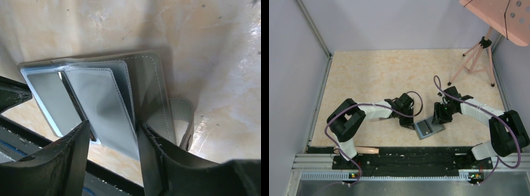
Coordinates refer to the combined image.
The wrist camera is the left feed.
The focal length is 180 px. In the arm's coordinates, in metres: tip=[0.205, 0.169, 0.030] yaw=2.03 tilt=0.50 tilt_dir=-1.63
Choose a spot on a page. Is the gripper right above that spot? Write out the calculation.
Page: pixel (103, 106)
Where the gripper would land: (114, 121)
Offset right in the image ≈ -0.010 m
Offset up in the image ≈ 0.013 m
Image right, in the arm's axes = (cos(yaw), sin(yaw)) = (cos(2.03), sin(2.03)) = (-0.443, 0.896)
Image up, in the arm's axes = (-sin(yaw), cos(yaw)) = (-0.896, -0.443)
Move = offset right × image right + offset up × image up = -0.010 × (-0.443, 0.896) + 0.013 × (-0.896, -0.443) = (-0.007, -0.015) m
Target = tip + move = (0.205, 0.169) + (-0.007, -0.015) = (0.198, 0.154) m
Length of the move = √((-0.007)² + (-0.015)²) = 0.017 m
Lined up (within 0.02 m)? 0.017 < 0.02, so yes
